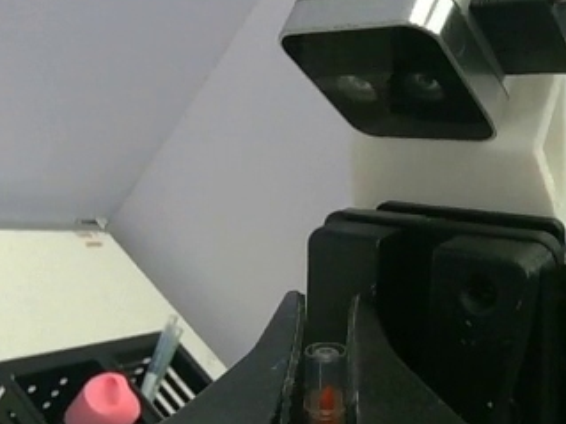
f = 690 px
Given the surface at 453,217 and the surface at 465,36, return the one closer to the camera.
the surface at 465,36
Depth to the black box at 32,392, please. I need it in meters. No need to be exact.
0.50 metres
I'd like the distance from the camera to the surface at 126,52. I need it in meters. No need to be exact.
0.85 metres
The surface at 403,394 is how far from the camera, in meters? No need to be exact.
0.09 metres
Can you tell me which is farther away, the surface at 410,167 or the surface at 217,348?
the surface at 217,348
